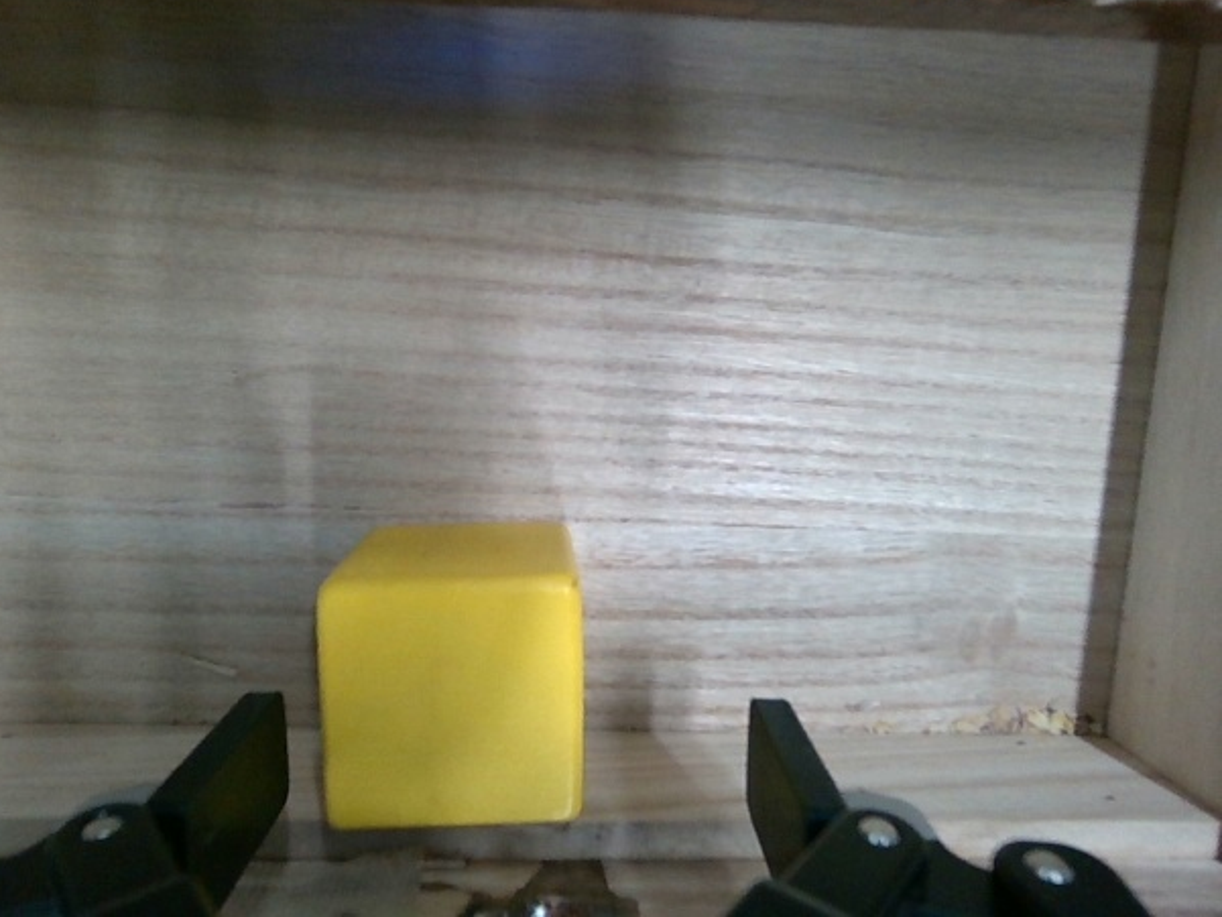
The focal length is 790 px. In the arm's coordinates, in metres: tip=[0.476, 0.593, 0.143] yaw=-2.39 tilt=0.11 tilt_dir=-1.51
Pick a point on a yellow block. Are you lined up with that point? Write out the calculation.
Yellow block: pixel (454, 674)
Where the gripper would land: (524, 718)
Gap right in the picture ~ -0.013 m
Gap up in the picture ~ 0.016 m
Picture right, in the arm's axes = (cos(yaw), sin(yaw)) = (cos(-2.39), sin(-2.39)) = (-0.731, -0.683)
Picture up, in the arm's axes = (-sin(yaw), cos(yaw)) = (0.683, -0.731)
Move = gap right * picture right + gap up * picture up = -0.013 * (-0.731, -0.683) + 0.016 * (0.683, -0.731) = (0.020, -0.003) m
New position = tip + move = (0.476, 0.593) + (0.020, -0.003) = (0.496, 0.590) m
Length of the move = sqrt(0.020**2 + (-0.003)**2) = 0.02022 m
Lined up (within 0.02 m)? 0.02022 >= 0.02, so no
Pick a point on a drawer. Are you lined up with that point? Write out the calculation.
Drawer: pixel (735, 348)
Where the gripper would land: (524, 718)
Gap right in the picture ~ 0.054 m
Gap up in the picture ~ 0.078 m
Picture right, in the arm's axes = (cos(yaw), sin(yaw)) = (cos(-2.39), sin(-2.39)) = (-0.731, -0.683)
Picture up, in the arm's axes = (-sin(yaw), cos(yaw)) = (0.683, -0.731)
Move = gap right * picture right + gap up * picture up = 0.054 * (-0.731, -0.683) + 0.078 * (0.683, -0.731) = (0.014, -0.094) m
New position = tip + move = (0.476, 0.593) + (0.014, -0.094) = (0.490, 0.499) m
Length of the move = sqrt(0.014**2 + (-0.094)**2) = 0.095 m
Lined up (within 0.02 m)? 0.095 >= 0.02, so no
